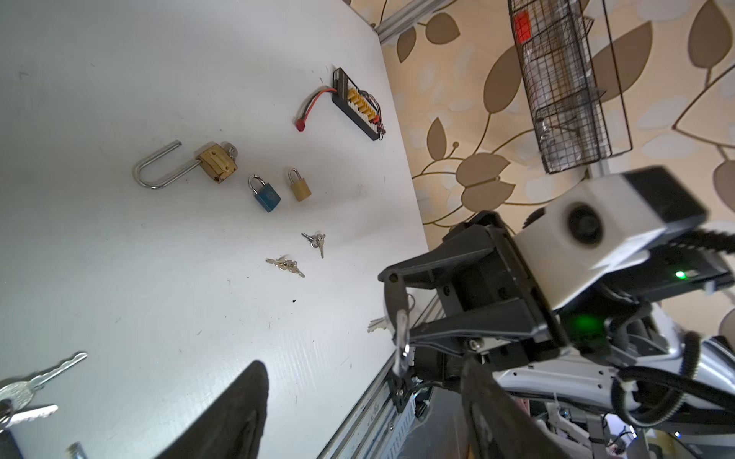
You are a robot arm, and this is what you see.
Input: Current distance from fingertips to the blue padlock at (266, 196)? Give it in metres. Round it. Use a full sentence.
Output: The blue padlock at (266, 196) sits 0.26 metres from the gripper's fingertips.
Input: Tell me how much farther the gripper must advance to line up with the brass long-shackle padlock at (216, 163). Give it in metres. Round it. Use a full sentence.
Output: Along the tool axis, the brass long-shackle padlock at (216, 163) sits beyond the tool tip by 0.20 metres.
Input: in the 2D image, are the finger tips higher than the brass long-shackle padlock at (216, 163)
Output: No.
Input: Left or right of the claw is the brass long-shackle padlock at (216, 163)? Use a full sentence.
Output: Relative to my fingers, the brass long-shackle padlock at (216, 163) is on my left.
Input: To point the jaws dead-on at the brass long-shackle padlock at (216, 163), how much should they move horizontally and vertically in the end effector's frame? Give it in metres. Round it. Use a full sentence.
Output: To center the brass long-shackle padlock at (216, 163) on the tool axis, the gripper moves 0.15 metres to the left and 0.03 metres up.
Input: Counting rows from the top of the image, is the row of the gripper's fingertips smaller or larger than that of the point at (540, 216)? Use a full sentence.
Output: The row number is larger for the gripper's fingertips.
